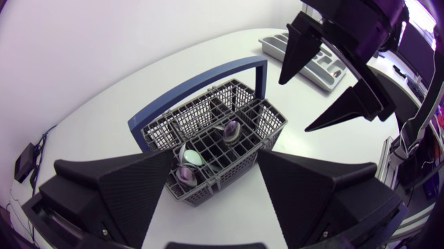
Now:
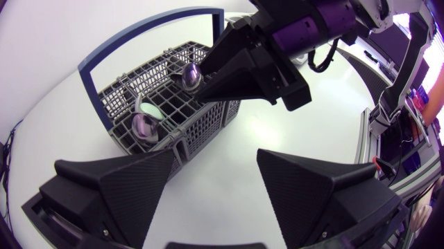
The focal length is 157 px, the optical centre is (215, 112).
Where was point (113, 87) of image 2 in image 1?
[158, 122]
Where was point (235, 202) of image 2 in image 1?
[255, 224]
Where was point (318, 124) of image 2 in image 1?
[340, 156]
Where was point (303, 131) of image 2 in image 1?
hidden
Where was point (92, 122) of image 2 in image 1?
[131, 141]
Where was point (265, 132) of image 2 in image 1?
hidden
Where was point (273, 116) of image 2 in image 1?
[299, 148]
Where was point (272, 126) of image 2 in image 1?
hidden
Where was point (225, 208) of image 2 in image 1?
[245, 229]
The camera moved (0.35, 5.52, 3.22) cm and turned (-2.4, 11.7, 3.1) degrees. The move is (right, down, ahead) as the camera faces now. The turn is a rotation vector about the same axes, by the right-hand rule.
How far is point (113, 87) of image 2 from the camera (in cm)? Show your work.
Same point in image 1: (158, 122)
Lens distortion: too large to triangulate
Estimated depth ≈ 20.6 cm
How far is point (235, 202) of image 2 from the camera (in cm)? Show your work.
Same point in image 1: (255, 224)
Lens distortion: too large to triangulate
Estimated depth ≈ 22.8 cm
